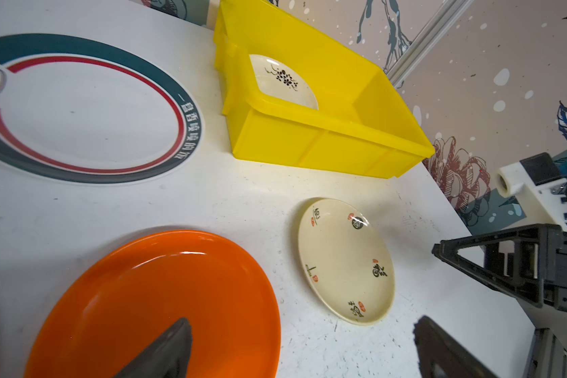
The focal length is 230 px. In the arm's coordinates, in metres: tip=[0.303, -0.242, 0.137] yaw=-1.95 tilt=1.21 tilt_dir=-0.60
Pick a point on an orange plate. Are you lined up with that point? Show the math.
Orange plate: at (147, 298)
Where the gripper would land if it went straight down: (219, 362)
Error right in the picture ≈ -0.062 m
Error up in the picture ≈ 0.034 m
Picture right, in the arm's axes = (cos(yaw), sin(yaw)) = (cos(-1.95), sin(-1.95)) = (-0.370, -0.929)
Picture up, in the arm's axes = (-sin(yaw), cos(yaw)) = (0.929, -0.370)
Move = error right × picture right + error up × picture up = -0.062 × (-0.370, -0.929) + 0.034 × (0.929, -0.370) = (0.055, 0.045) m
Target = tip + move = (0.303, -0.242) + (0.055, 0.045) = (0.358, -0.197) m
Length of the move = √(0.055² + 0.045²) = 0.071 m
Lined up (within 0.02 m)? 0.071 ≥ 0.02, so no
